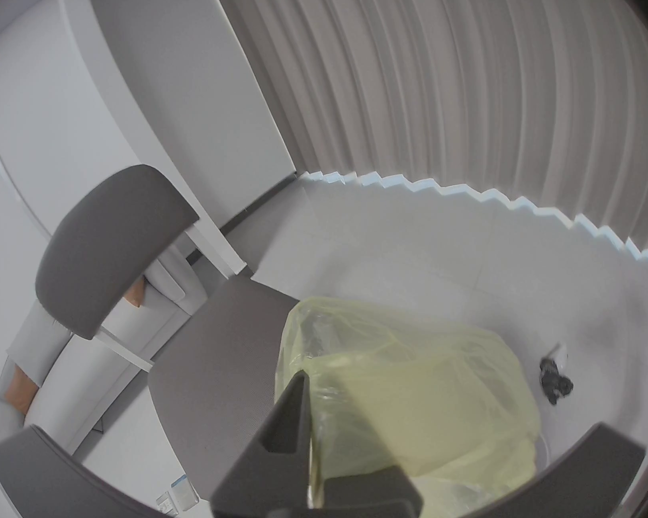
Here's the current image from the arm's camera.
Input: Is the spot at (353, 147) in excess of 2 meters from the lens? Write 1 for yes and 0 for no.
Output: 0
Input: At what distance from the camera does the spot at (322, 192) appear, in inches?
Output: Roughly 67.7 inches.
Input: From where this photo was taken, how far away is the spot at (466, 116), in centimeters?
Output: It's about 86.8 centimeters away.
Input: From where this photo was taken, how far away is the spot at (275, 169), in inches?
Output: Roughly 75.1 inches.
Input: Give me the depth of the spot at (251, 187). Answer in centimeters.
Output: 178.5 centimeters from the camera.
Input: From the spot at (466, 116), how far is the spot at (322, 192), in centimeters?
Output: Roughly 119.0 centimeters.
